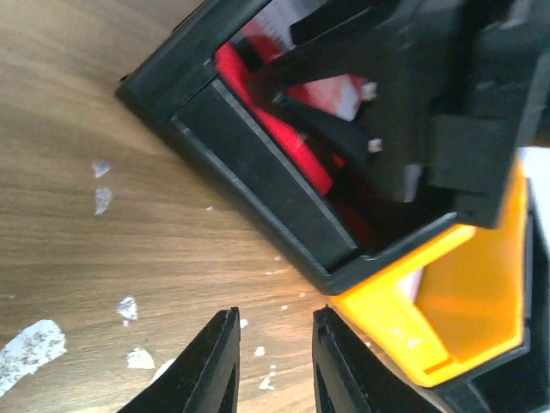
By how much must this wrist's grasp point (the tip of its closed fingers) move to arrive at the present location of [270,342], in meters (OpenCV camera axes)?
(-0.002, 0.031, 0.070)

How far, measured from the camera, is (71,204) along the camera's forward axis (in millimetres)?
109

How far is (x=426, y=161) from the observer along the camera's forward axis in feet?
0.337

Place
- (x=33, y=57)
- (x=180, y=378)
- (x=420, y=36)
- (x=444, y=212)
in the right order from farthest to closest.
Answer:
(x=444, y=212)
(x=33, y=57)
(x=420, y=36)
(x=180, y=378)

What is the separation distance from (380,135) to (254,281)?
0.090m

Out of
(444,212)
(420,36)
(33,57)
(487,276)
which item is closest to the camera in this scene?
(420,36)

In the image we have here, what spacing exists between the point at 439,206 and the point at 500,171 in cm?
5.3

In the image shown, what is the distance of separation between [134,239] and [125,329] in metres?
0.032

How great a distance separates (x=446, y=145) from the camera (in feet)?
0.302

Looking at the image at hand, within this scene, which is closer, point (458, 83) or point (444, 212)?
point (458, 83)

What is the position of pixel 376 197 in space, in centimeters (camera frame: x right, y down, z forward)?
(5.0, -0.6, 16.3)

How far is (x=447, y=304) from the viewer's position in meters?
0.233

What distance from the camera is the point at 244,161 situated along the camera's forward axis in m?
0.112

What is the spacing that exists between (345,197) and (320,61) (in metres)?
0.086

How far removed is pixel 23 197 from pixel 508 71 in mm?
131

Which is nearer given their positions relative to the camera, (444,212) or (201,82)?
(201,82)

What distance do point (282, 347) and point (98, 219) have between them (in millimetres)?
108

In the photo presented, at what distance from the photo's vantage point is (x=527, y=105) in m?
0.073

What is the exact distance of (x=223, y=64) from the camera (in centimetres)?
14.0

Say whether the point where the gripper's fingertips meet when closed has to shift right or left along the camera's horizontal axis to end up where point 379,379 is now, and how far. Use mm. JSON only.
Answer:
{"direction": "right", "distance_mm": 17}

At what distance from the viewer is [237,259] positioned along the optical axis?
0.155 metres

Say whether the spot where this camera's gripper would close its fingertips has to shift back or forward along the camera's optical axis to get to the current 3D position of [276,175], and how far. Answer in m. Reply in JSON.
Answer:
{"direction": "forward", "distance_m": 0.023}

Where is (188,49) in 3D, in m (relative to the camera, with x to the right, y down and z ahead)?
(-0.023, -0.043, 0.089)

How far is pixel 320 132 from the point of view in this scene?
0.137 metres

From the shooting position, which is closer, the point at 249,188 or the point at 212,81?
the point at 212,81

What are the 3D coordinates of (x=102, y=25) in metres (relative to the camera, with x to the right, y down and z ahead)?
(-0.062, -0.067, 0.120)

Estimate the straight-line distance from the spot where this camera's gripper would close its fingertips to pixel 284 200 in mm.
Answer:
48
